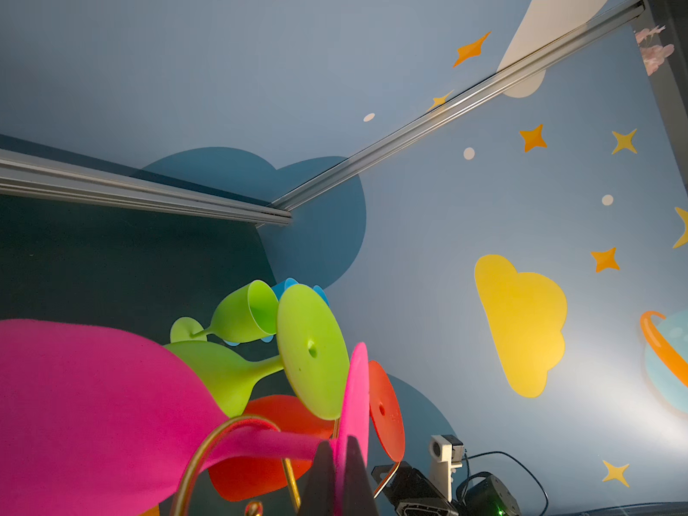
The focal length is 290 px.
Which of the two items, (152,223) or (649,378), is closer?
(152,223)

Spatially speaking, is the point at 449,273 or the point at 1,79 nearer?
the point at 1,79

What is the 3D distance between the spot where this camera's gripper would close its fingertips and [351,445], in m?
0.011

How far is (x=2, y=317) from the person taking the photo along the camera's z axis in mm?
287

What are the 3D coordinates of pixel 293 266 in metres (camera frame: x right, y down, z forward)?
(-0.154, 0.031, 0.870)

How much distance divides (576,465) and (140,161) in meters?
1.114

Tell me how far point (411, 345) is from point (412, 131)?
514 millimetres

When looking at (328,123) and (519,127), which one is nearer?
(328,123)

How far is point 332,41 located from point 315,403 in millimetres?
383

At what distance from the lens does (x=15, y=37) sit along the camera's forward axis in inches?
8.86

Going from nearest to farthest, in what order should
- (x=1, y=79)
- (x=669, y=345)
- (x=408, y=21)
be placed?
(x=1, y=79) → (x=408, y=21) → (x=669, y=345)

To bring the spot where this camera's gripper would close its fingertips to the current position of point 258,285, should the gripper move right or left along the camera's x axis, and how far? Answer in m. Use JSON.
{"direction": "left", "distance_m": 0.131}

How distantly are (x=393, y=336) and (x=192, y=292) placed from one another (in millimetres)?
526

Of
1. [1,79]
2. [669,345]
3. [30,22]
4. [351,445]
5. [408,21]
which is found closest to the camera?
[351,445]

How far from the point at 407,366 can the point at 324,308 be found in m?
0.686

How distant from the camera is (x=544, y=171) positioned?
2.254ft

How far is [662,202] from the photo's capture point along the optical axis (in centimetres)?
63.7

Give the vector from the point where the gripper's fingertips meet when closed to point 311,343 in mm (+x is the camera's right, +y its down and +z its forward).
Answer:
(-15, -13, 75)

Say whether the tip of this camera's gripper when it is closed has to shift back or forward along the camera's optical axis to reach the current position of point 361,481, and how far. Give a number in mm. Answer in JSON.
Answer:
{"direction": "back", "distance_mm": 19}

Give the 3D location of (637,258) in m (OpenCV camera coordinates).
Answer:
(0.633, 0.004, 0.652)

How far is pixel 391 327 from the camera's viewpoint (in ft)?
2.636

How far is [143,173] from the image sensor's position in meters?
0.458

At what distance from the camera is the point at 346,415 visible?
3.53 inches

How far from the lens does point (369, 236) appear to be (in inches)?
31.62

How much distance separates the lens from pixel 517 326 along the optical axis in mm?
720

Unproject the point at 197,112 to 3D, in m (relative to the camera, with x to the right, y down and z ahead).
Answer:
(-0.188, -0.170, 0.381)

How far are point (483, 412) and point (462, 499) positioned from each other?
326 mm
